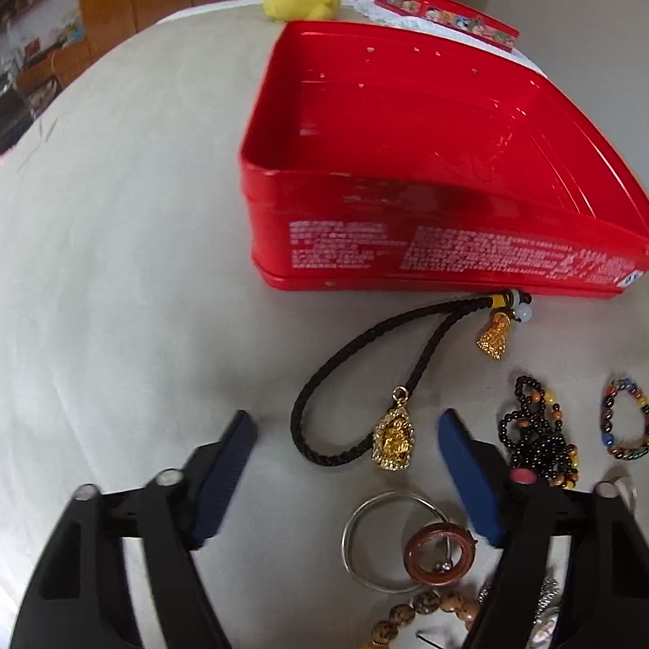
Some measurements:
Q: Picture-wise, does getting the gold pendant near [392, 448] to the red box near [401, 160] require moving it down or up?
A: Up
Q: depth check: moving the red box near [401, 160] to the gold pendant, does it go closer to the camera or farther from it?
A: Closer
